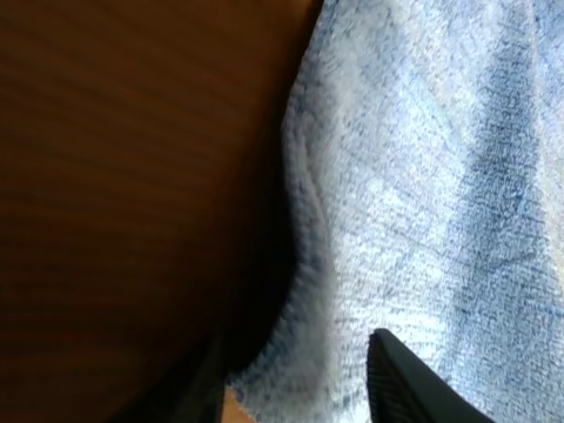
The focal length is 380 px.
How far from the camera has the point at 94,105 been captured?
0.07 m

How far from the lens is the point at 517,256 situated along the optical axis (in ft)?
0.61

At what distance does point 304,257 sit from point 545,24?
0.671 ft

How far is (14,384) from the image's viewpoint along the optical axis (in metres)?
0.07

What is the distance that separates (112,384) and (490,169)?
0.18 m

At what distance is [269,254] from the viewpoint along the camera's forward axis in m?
0.11

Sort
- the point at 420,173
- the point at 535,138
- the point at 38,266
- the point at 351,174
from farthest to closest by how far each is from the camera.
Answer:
the point at 535,138
the point at 420,173
the point at 351,174
the point at 38,266

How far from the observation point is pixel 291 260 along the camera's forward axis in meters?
0.11

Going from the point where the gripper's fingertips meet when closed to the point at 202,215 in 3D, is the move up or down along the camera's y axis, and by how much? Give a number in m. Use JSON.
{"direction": "up", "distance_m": 0.033}

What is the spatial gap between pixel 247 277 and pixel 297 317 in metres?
0.02

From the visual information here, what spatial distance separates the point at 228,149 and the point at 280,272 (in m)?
0.04

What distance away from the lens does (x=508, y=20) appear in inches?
6.43

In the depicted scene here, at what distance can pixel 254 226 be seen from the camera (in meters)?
0.10

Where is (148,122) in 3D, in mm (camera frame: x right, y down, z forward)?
(-26, -17, 74)

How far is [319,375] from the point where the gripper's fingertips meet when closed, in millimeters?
14

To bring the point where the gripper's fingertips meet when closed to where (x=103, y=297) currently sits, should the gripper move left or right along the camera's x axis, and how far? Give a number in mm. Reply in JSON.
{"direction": "left", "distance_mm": 36}

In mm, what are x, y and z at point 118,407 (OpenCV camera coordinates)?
(-35, 42, 82)

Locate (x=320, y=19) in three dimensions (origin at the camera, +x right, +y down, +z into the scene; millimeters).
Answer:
(10, -50, 99)

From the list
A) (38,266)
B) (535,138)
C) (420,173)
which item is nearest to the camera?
(38,266)

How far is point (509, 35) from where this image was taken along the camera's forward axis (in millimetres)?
165

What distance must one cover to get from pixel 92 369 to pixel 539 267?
0.20 m

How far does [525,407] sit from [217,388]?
0.18 m

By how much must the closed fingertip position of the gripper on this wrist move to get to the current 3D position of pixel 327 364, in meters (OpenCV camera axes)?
(0.011, 0.007, 0.007)

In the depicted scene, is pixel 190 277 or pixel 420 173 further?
pixel 420 173

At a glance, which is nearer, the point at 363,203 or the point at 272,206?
the point at 272,206

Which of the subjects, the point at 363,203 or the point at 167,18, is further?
the point at 363,203

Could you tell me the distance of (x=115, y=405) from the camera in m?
0.08
